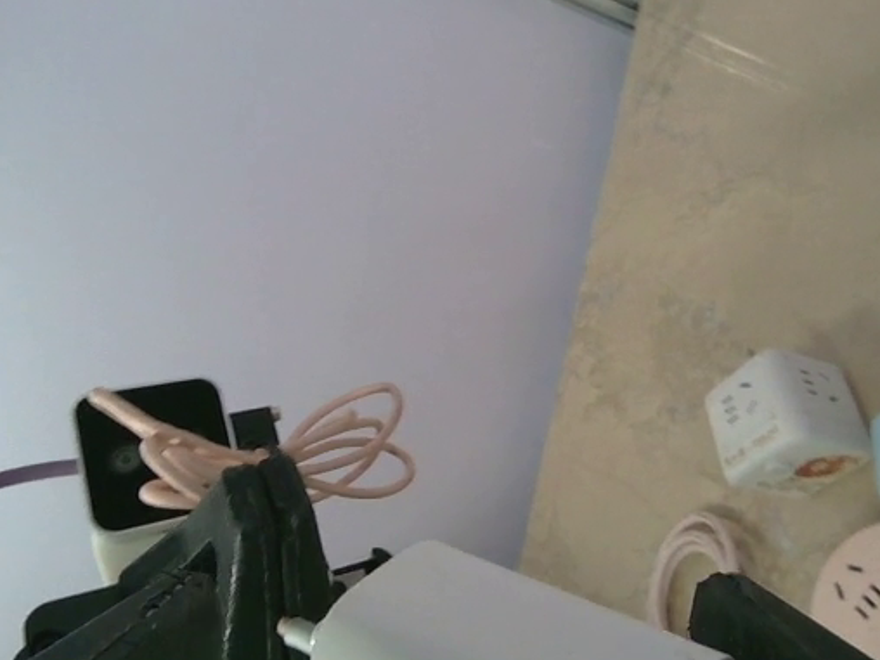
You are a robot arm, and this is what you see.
gripper aperture needed for the small white cube at pixel (790, 433)?
=> 7.3 cm
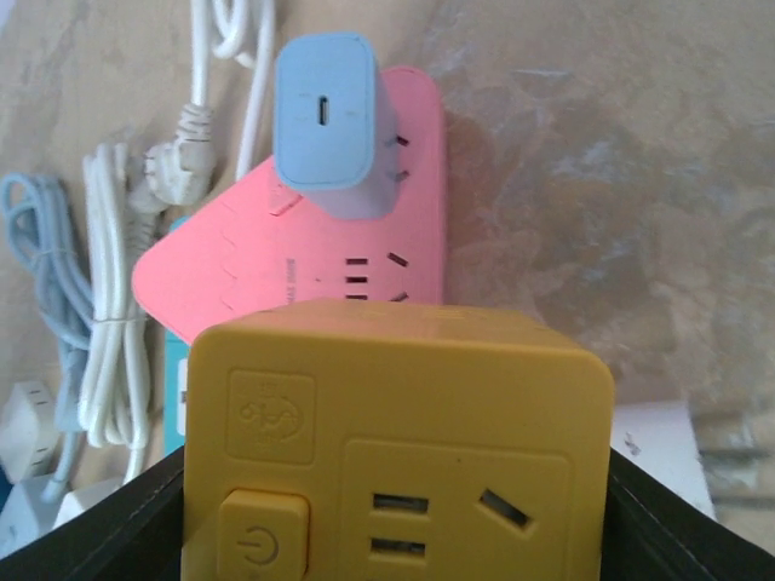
gripper aperture needed for the square button at pixel (270, 429)?
=> 1.2 cm
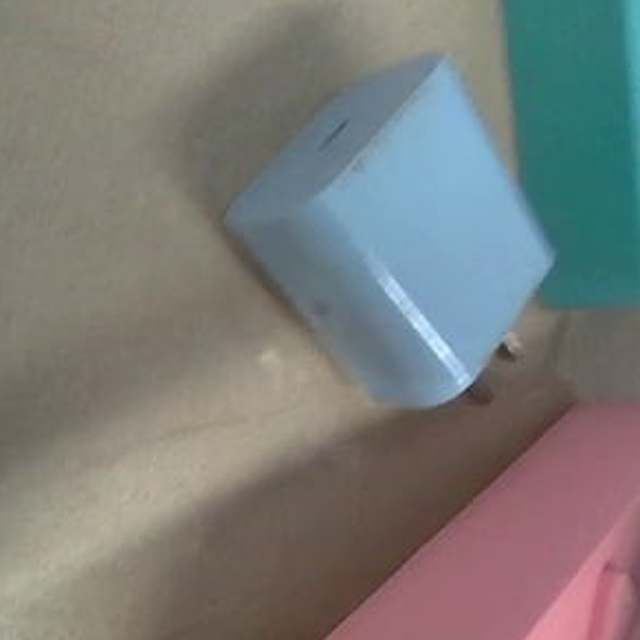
gripper aperture needed for the white adapter at pixel (390, 223)?
=> 4.3 cm
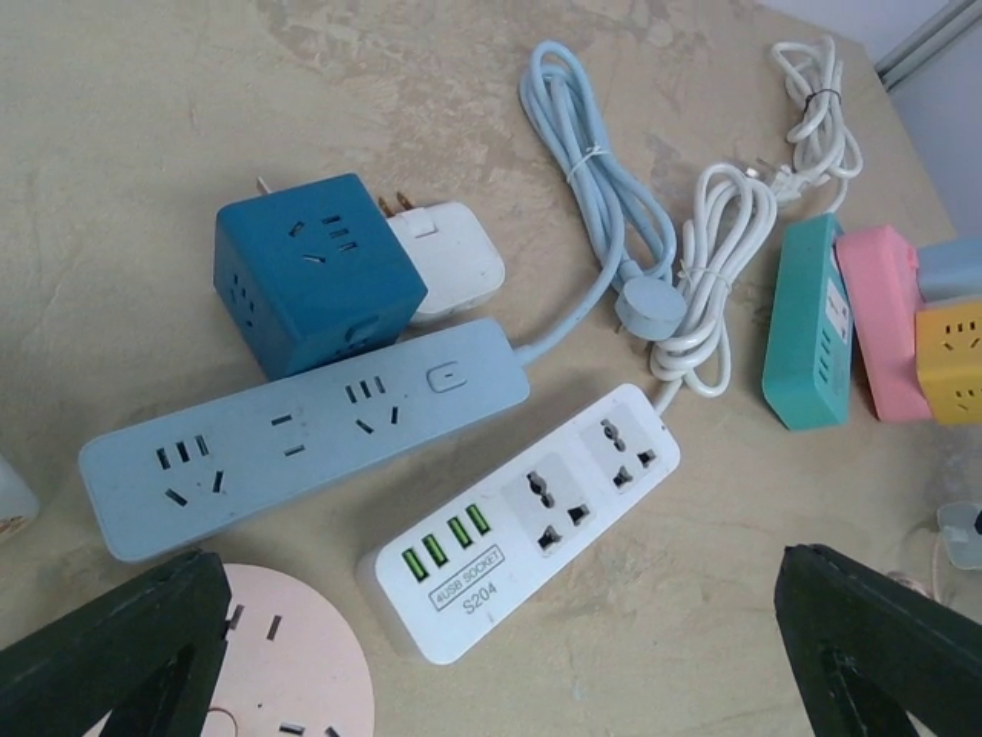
gripper aperture needed for the blue charger at pixel (318, 284)?
=> 7.8 cm
